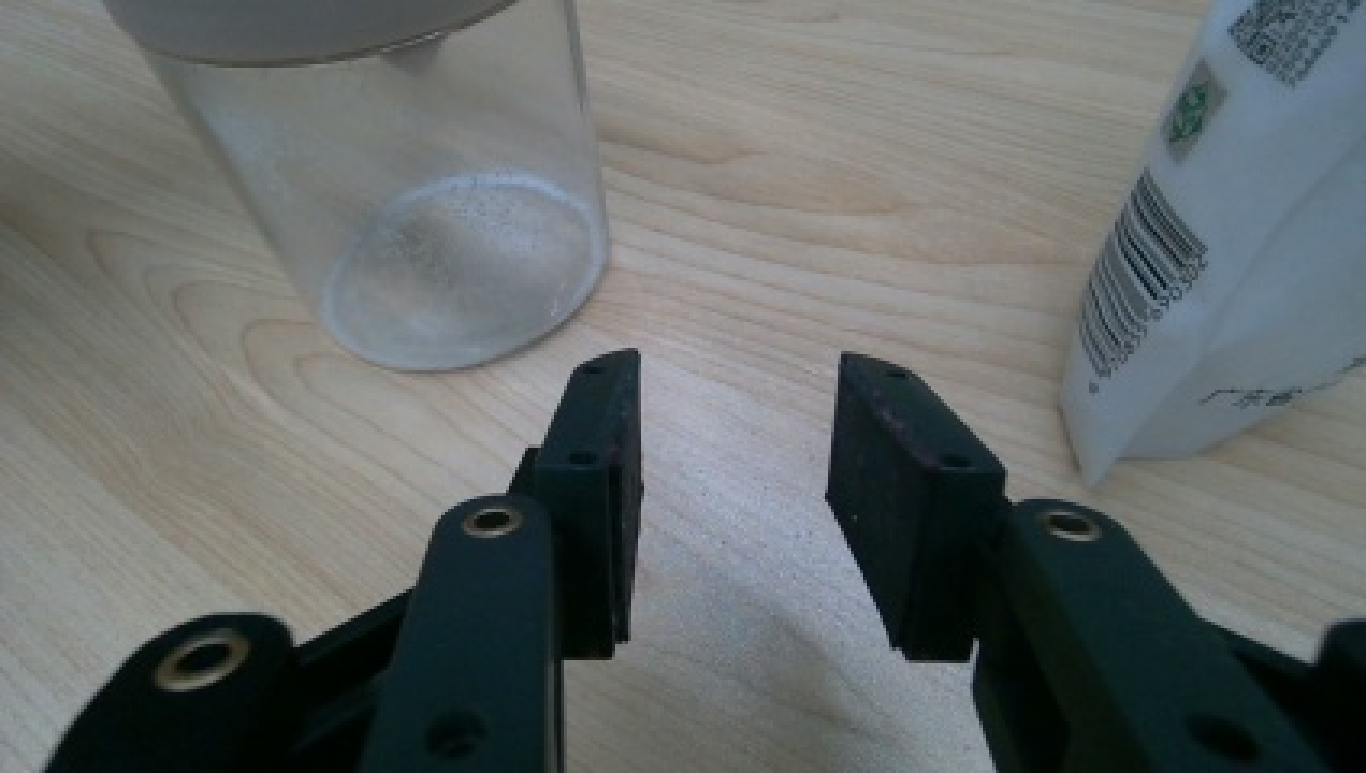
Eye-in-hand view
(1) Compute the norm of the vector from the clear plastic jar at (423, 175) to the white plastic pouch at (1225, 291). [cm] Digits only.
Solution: 13
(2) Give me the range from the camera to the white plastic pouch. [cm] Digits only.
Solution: 11
